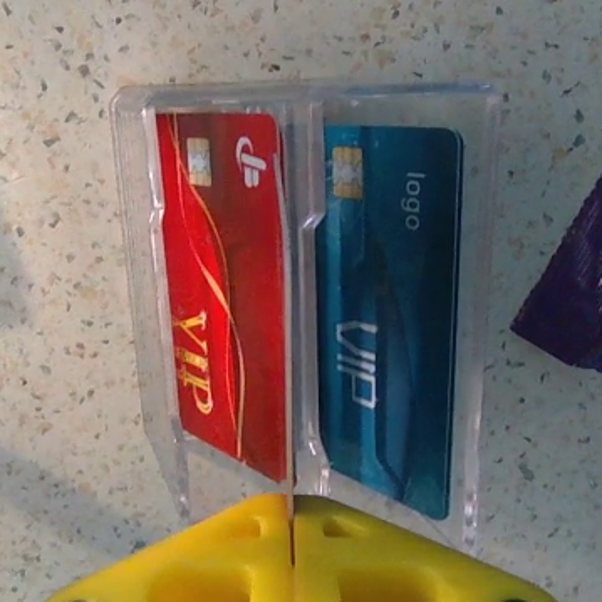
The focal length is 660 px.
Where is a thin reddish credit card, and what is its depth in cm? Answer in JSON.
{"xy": [223, 243], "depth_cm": 15.1}
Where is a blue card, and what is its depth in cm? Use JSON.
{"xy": [388, 249], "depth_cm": 13.7}
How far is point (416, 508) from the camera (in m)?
0.15
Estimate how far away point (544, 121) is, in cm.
17.8
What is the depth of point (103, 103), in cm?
17.5
